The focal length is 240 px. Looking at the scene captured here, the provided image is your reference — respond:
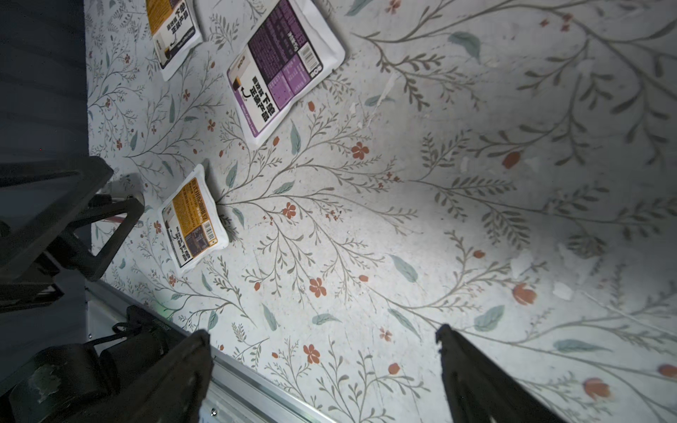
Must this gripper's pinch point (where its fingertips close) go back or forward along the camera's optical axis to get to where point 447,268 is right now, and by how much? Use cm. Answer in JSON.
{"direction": "forward", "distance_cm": 7.7}

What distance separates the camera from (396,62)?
0.183 metres

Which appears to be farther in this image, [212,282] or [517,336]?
[212,282]

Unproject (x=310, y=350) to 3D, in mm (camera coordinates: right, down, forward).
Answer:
(-17, 132, 233)

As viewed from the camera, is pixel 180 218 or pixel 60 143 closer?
pixel 180 218

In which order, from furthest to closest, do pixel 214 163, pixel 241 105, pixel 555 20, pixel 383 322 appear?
pixel 214 163
pixel 241 105
pixel 383 322
pixel 555 20

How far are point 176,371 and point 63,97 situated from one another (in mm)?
643

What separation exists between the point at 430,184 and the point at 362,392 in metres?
0.178

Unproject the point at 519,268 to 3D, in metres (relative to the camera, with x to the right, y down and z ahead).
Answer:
(0.123, 0.037, 0.153)

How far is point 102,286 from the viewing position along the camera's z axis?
1.517 ft

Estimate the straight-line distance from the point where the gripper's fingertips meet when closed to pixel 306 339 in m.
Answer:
0.158

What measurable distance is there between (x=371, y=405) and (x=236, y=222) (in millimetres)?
215

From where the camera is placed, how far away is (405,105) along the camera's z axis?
18.1cm

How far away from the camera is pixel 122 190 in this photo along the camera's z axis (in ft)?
1.318

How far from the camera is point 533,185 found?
14.7cm

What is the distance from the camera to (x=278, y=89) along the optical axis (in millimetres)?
223

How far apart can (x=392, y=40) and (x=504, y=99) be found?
9.1 centimetres

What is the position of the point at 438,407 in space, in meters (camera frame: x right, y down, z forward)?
(0.084, 0.142, 0.179)

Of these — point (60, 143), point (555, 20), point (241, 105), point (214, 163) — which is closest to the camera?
point (555, 20)

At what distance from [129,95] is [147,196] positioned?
15.4 cm

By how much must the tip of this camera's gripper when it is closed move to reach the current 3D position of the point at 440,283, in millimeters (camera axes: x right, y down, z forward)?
(83, 2, 80)

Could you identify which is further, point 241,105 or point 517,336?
point 241,105

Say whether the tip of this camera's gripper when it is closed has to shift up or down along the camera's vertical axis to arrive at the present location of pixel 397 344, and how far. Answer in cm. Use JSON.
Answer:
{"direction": "down", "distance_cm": 5.3}

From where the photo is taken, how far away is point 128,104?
378mm

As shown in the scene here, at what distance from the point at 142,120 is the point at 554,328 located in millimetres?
513

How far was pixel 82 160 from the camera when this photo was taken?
0.553ft

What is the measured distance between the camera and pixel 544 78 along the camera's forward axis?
143 millimetres
